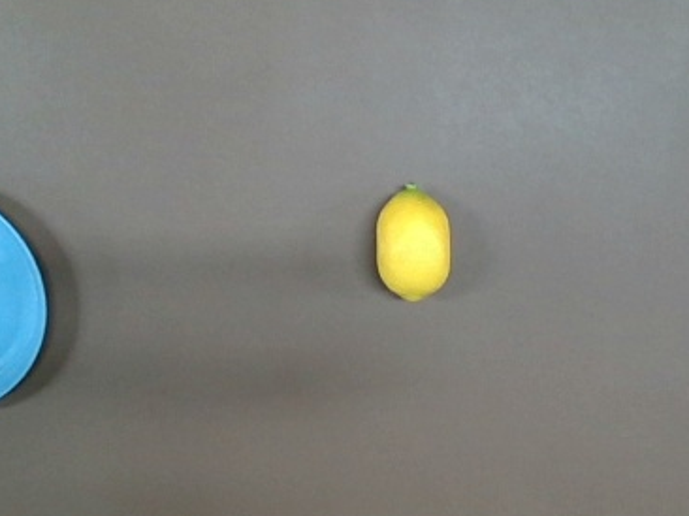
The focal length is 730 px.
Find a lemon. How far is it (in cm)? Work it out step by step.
Pixel: (413, 223)
Opposite edges: (414, 185), (414, 300)
Size in pixels = 300 - 185 = 115 px
Actual size ≈ 9.0 cm
Depth = focal length × actual size / size in pixels = 730 × 9.0 / 115 = 57.1 cm
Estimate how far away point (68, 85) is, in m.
0.582
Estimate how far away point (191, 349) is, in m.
0.629
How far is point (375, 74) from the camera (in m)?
0.583
